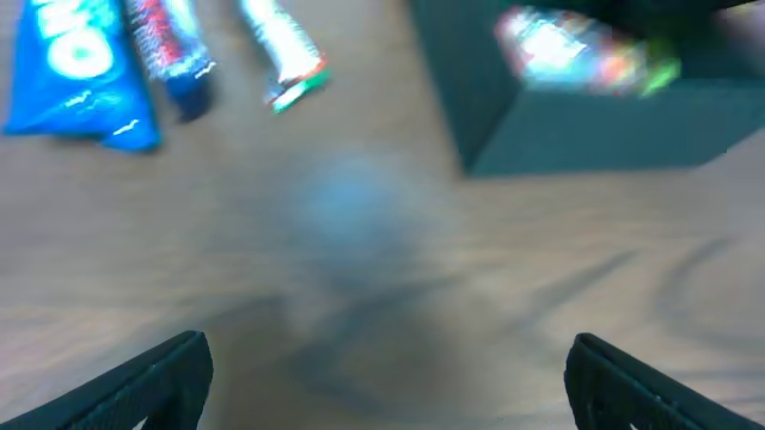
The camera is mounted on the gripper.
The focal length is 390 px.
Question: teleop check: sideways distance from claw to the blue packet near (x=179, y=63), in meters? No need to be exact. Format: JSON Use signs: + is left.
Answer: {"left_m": 0.11}

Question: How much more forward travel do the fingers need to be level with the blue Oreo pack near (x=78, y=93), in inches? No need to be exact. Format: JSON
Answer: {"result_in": 5}

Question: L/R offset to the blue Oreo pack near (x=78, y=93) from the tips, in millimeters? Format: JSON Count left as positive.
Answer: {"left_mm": 147}

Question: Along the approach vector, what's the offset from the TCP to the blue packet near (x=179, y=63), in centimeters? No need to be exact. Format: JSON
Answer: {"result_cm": 15}

